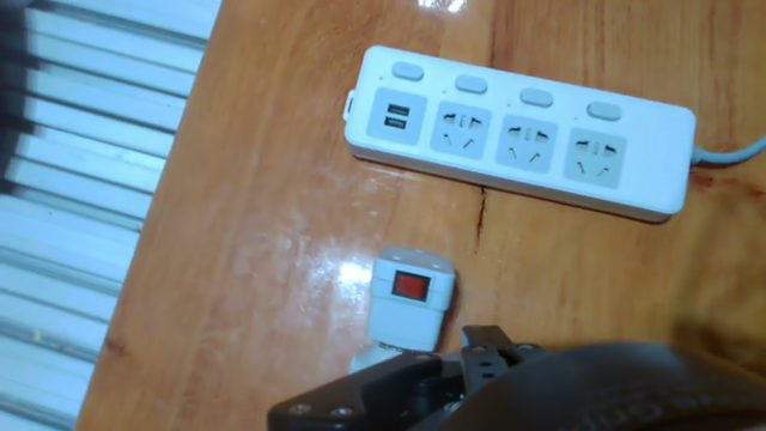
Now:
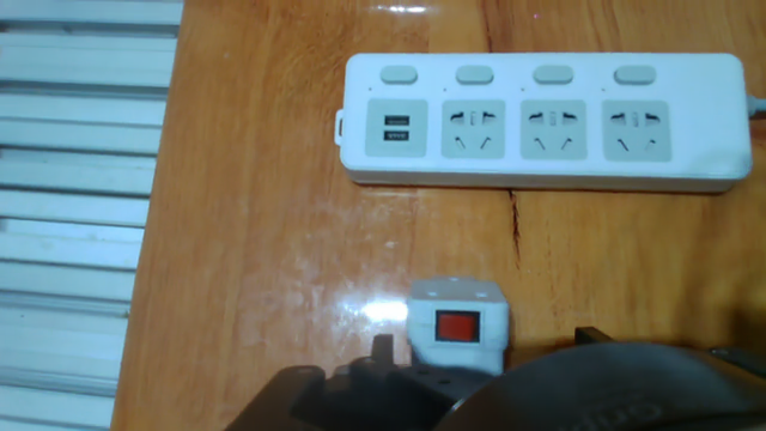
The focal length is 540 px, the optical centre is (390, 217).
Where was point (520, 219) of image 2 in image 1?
[485, 213]
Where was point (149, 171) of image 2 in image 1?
[177, 110]
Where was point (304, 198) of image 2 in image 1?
[307, 160]
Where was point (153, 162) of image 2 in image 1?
[183, 103]
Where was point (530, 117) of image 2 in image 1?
[510, 130]
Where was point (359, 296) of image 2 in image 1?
[338, 252]
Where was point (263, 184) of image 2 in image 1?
[275, 141]
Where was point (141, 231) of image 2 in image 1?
[163, 161]
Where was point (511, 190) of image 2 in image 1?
[484, 188]
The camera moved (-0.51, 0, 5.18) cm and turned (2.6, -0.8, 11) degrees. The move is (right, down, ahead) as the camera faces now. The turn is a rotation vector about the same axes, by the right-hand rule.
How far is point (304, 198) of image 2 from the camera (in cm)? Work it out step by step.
Same point in image 1: (307, 160)
Lens distortion: small
Without the rotation = (307, 160) rotated by (-2.6, 0.8, -11) degrees = (308, 201)
Shift in x = 308 − 304 = 4 px, too small to triangulate
Depth by eye ≈ 32.6 cm
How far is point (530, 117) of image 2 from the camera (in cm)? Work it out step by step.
Same point in image 1: (510, 130)
Lens distortion: small
Without the rotation = (510, 130) rotated by (-2.6, 0.8, -11) degrees = (501, 133)
Shift in x = 501 − 530 = -29 px
Pixels from centre = 501 − 390 = 111 px
Depth = (focal length × move right − pixels from centre × move ahead) / shift = (540 × (-0.51) − 111 × 5.18) / (-29) = (-275.4 − 574.98) / (-29) = -850.38 / (-29) = 29.3 cm
